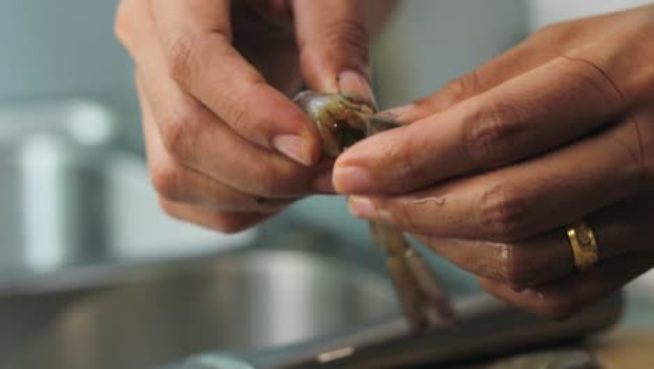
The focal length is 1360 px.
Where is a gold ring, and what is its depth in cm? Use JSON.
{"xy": [583, 245], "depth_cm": 46.3}
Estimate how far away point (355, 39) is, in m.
0.55
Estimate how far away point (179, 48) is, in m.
0.51
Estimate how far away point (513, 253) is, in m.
0.46
